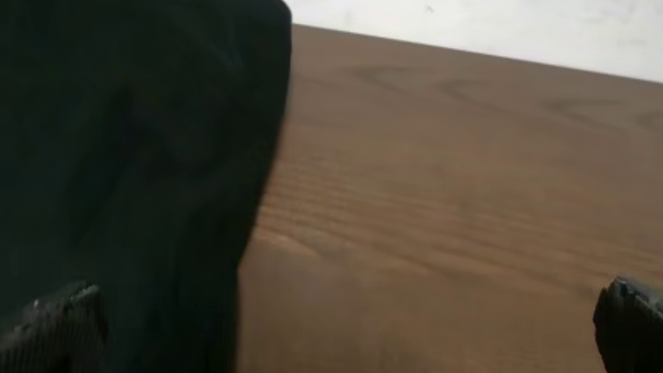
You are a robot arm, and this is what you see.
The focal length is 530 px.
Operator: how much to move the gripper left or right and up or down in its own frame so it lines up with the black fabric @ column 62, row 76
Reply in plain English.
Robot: The sideways and vertical offset from the gripper's axis to the black fabric @ column 62, row 76 is 17.4 centimetres left and 3.8 centimetres down.
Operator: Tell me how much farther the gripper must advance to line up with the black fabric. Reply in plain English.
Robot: 21.8 centimetres or so.
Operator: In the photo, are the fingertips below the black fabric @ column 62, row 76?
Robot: Yes.
